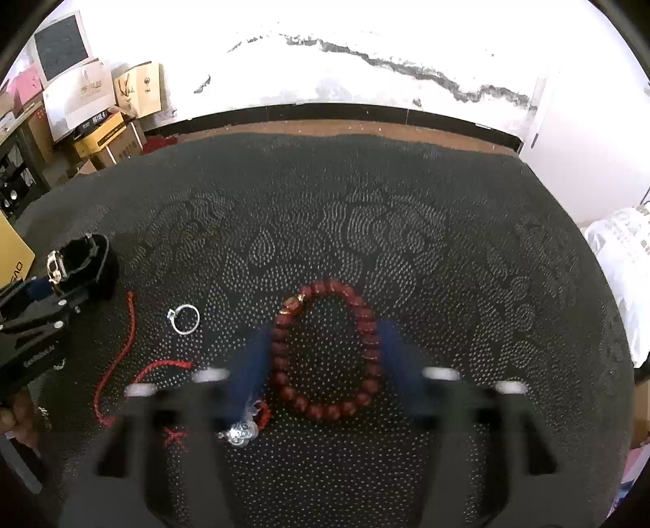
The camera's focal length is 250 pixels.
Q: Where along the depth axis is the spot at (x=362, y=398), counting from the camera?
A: About 99 mm from the camera.
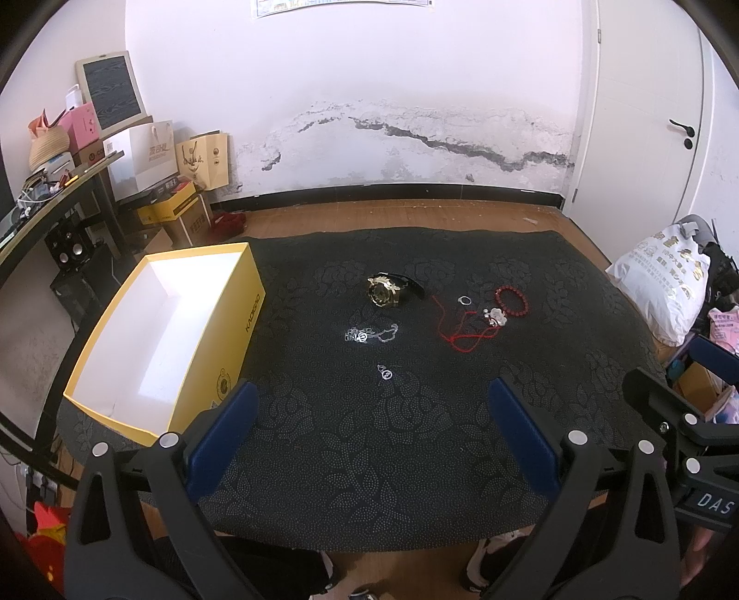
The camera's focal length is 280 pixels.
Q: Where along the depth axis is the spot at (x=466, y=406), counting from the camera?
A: About 318 mm from the camera.
